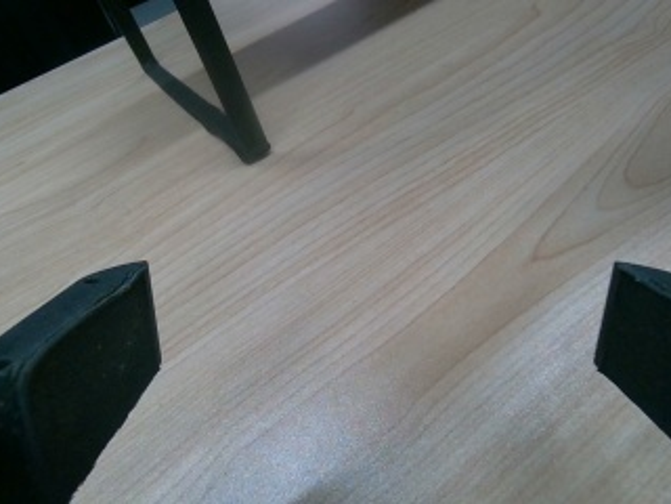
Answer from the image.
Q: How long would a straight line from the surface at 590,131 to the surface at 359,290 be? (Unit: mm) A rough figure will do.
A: 129 millimeters
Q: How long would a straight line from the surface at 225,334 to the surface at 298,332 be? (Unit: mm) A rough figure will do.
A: 29 millimeters
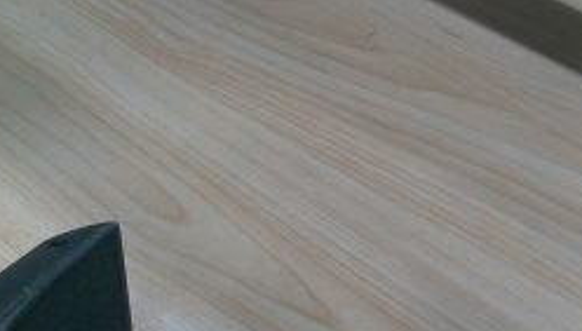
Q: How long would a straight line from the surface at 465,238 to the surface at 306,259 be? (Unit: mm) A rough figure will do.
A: 66 millimeters
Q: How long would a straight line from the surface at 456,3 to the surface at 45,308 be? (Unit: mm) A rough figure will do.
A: 335 millimeters
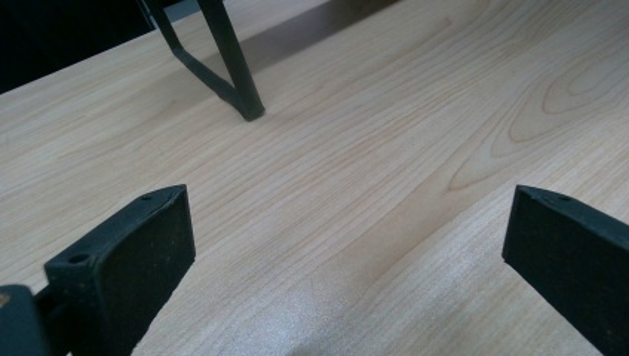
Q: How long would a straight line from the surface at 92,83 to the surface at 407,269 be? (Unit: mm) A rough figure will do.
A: 378 millimeters
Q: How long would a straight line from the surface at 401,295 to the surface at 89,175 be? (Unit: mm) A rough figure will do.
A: 230 millimeters
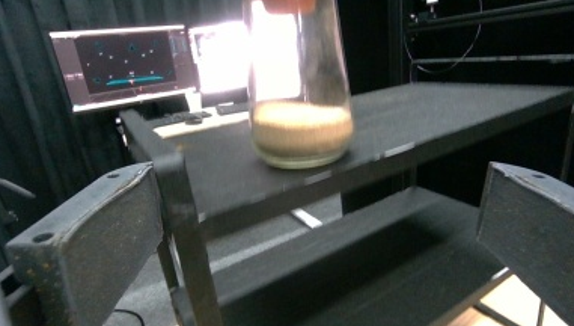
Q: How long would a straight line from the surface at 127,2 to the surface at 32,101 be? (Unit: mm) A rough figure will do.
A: 823 millimeters
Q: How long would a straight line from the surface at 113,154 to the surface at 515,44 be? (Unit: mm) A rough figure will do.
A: 2067 millimeters
